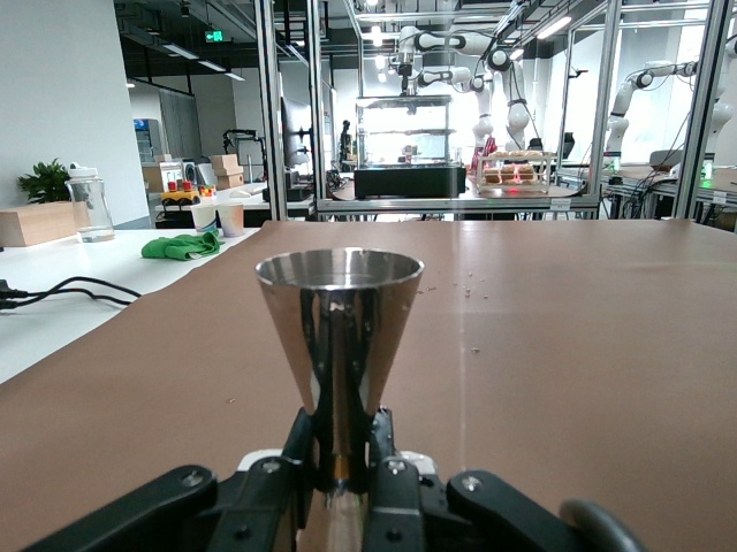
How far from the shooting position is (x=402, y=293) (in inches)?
4.50

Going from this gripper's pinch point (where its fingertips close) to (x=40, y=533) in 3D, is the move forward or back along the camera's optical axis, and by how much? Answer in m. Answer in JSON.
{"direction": "forward", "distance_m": 0.099}

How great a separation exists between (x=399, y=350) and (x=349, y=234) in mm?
710

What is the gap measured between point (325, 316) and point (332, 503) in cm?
6.2

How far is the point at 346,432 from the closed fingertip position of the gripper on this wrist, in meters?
0.04

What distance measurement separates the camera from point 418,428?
0.35 metres

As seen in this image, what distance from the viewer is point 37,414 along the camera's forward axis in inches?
15.19

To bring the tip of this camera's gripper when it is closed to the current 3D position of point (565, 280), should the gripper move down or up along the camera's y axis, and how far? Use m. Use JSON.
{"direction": "up", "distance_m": 0.064}

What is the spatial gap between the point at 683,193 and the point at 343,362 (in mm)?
1445

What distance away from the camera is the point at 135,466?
318 millimetres

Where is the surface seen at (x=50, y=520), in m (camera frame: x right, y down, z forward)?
(-0.197, 0.147, 0.272)

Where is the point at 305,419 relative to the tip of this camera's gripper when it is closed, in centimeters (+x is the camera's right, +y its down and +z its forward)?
(-1.2, -1.5, -1.3)

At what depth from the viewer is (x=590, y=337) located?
0.51m

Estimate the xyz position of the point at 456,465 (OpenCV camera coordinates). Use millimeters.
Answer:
(59, 129, 312)

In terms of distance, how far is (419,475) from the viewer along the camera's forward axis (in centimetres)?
11.9

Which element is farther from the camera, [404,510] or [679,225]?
[679,225]

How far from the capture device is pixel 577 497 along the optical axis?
280mm

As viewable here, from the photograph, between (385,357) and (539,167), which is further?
(539,167)

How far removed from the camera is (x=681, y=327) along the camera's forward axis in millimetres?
535

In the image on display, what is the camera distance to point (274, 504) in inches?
3.85

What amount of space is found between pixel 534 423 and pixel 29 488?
367 millimetres

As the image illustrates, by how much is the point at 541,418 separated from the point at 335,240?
77.3 centimetres

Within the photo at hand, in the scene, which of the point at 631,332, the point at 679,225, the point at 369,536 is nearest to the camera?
the point at 369,536

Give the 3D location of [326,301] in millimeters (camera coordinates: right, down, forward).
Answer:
(-11, 5, 108)

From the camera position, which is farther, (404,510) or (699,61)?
(699,61)

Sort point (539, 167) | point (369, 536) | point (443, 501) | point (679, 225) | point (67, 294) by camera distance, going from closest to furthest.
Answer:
point (369, 536) → point (443, 501) → point (67, 294) → point (679, 225) → point (539, 167)

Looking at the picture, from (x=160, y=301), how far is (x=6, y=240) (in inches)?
32.15
